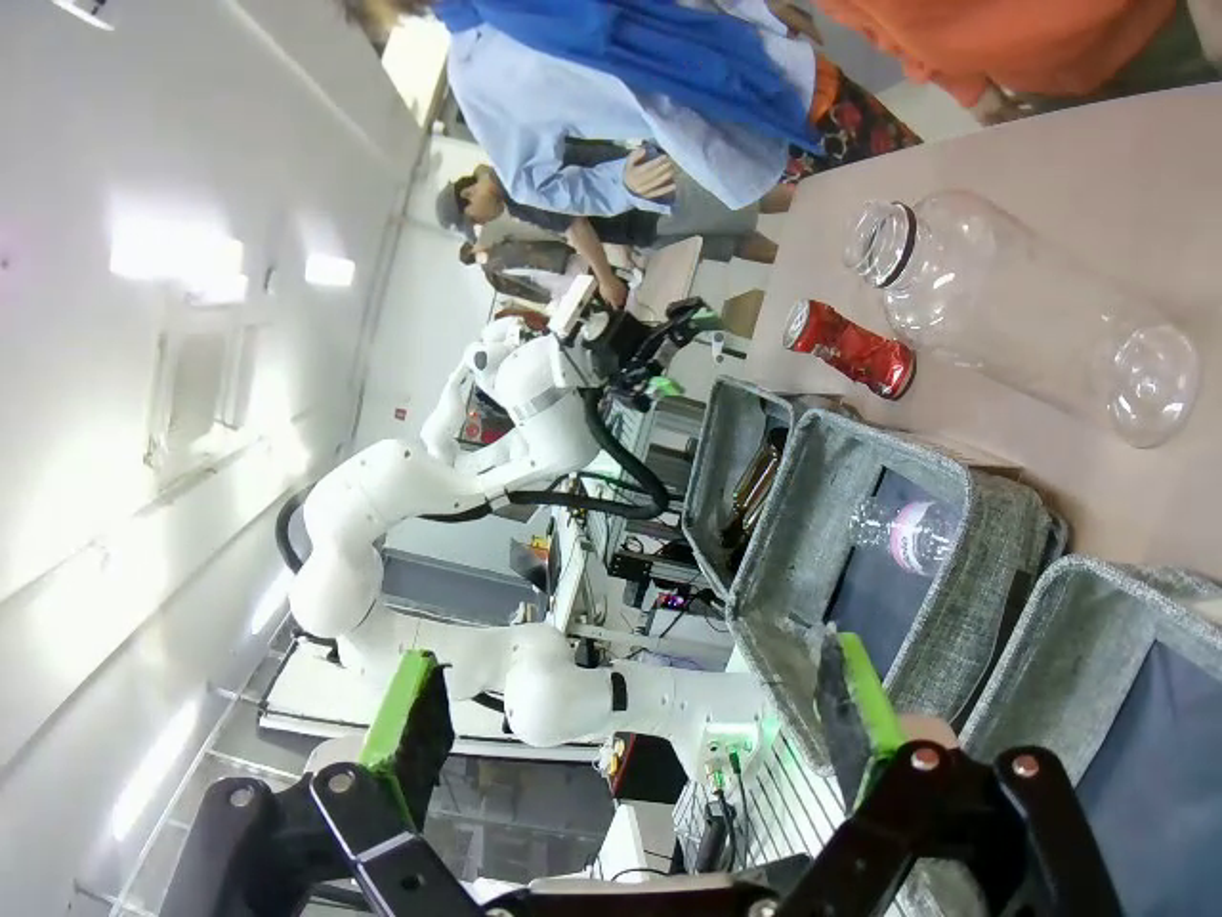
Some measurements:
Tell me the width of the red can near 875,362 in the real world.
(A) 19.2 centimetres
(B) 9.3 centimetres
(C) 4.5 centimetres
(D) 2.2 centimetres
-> C
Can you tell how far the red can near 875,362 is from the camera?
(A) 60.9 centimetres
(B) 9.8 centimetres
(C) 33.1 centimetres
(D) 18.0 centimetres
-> A
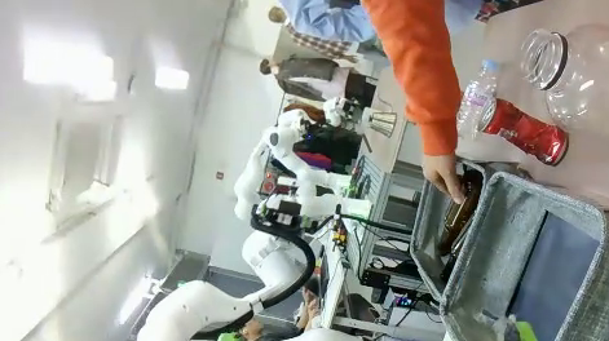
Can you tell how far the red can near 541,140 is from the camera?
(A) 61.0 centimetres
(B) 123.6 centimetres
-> A
